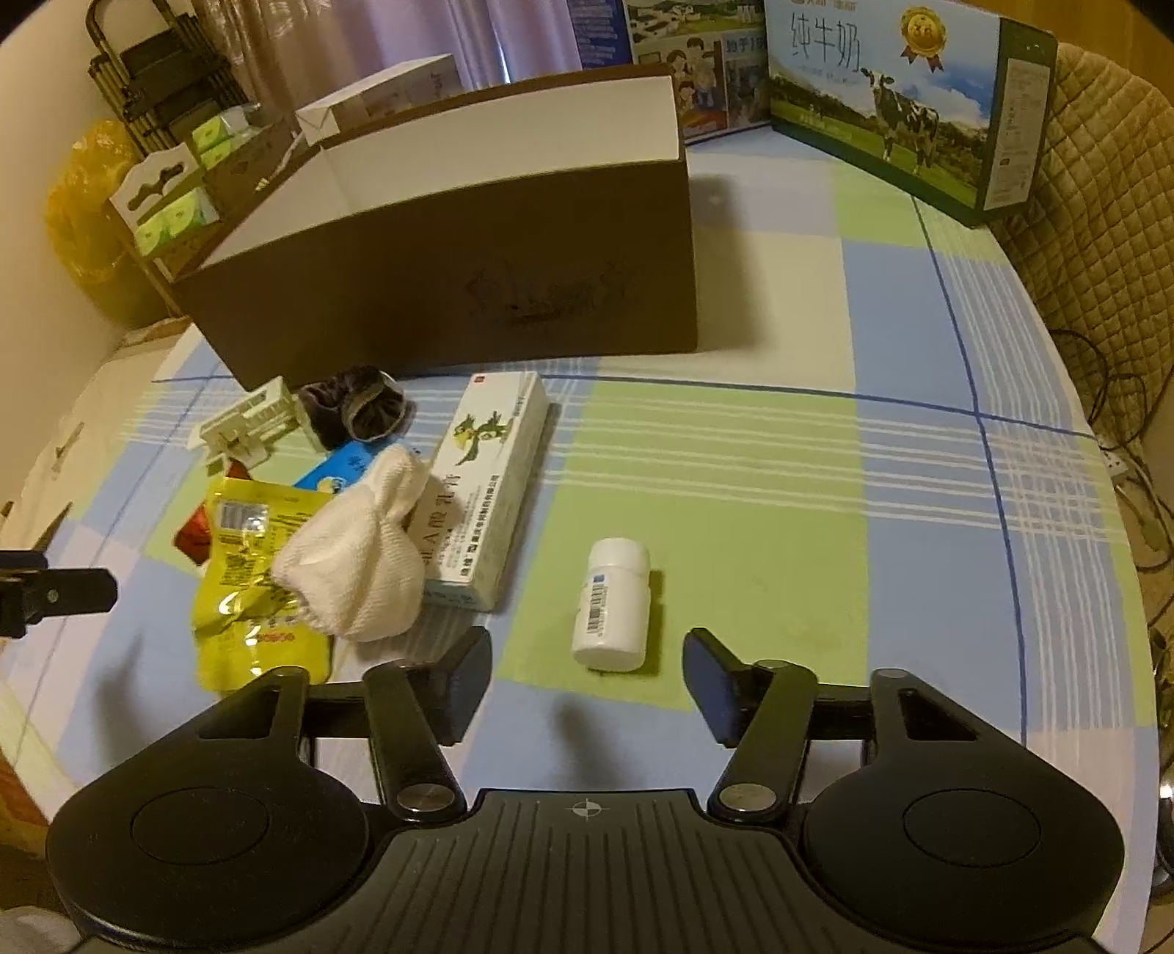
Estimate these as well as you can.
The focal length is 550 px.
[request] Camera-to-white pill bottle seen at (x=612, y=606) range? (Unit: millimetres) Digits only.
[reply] 199
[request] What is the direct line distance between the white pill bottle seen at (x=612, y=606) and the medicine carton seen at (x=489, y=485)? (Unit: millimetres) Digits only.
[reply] 83
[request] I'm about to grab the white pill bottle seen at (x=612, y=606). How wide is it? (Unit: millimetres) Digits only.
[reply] 27
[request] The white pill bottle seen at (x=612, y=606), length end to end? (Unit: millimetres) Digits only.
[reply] 52
